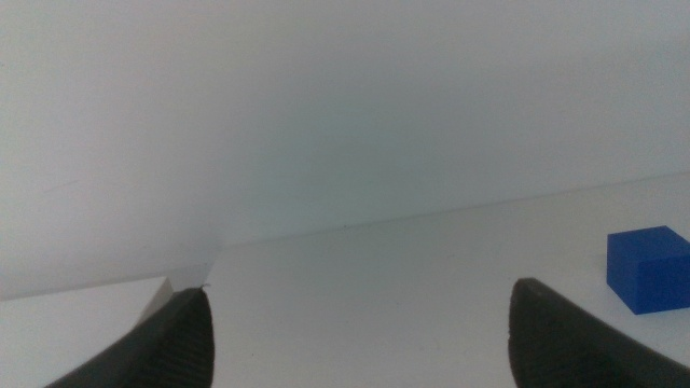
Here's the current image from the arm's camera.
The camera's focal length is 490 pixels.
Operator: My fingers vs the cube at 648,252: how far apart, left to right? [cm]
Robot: Right by 23.8 centimeters
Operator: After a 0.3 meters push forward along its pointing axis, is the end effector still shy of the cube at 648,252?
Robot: Nope
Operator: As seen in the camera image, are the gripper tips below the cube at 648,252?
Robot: Yep
